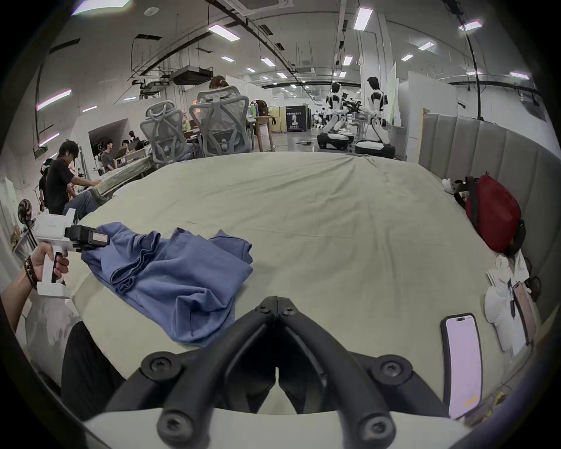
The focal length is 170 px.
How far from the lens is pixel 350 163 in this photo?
2.387ft

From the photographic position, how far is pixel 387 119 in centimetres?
231.7

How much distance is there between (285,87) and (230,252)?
331.30 inches

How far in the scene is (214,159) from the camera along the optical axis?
102.1 cm

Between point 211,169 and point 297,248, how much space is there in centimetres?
71.0

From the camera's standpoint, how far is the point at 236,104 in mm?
1050

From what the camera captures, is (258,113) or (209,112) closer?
(209,112)

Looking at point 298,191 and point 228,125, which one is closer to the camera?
point 298,191

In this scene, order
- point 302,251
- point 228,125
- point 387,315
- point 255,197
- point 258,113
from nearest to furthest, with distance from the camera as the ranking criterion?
point 387,315 → point 302,251 → point 255,197 → point 228,125 → point 258,113

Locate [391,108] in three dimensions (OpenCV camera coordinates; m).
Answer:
(2.165, -2.288, 2.252)

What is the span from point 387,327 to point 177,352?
26.7 centimetres

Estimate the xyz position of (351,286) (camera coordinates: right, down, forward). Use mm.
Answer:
(101, 89, 216)

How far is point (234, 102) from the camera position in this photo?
1.024m

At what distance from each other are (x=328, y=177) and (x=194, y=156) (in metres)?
1.854

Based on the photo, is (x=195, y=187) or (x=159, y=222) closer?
(x=159, y=222)

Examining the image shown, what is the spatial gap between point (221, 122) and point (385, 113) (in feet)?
9.105

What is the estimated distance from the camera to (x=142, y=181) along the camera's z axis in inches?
34.97

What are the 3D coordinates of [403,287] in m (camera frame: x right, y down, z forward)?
(0.187, 0.096, 0.198)

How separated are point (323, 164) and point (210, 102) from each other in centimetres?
98.8

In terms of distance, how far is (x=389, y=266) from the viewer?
235 millimetres

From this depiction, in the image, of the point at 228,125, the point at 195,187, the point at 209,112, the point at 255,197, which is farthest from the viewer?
the point at 228,125

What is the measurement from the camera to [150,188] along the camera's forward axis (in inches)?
27.49

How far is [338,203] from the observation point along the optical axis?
406 mm
